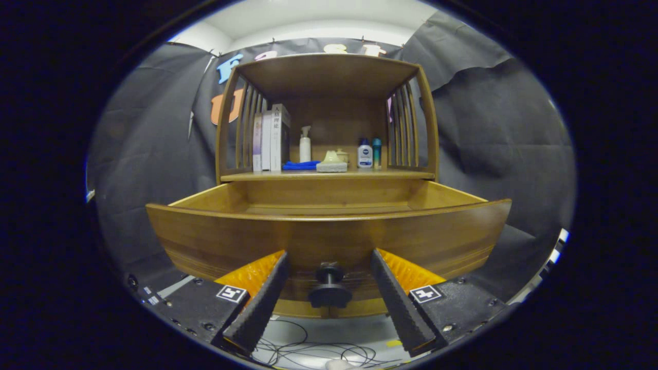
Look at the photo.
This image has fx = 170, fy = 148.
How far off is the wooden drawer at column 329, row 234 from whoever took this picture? 5.4in
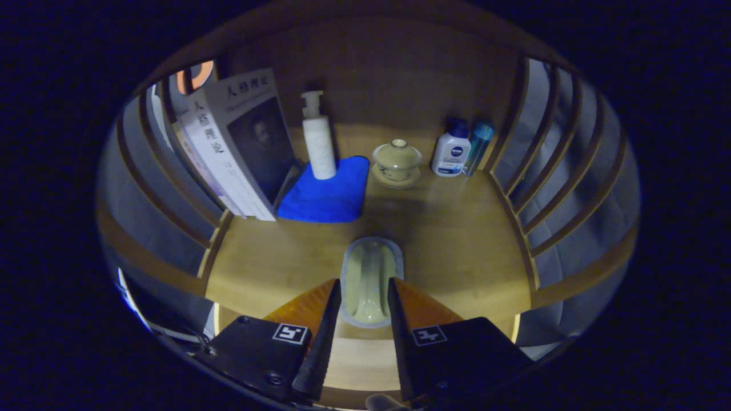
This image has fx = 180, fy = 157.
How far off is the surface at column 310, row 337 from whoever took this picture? 2.4in
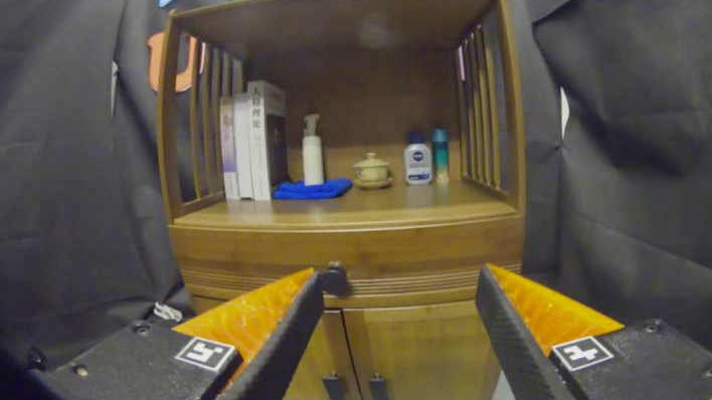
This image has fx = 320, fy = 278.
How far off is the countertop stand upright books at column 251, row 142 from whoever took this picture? 24.3in
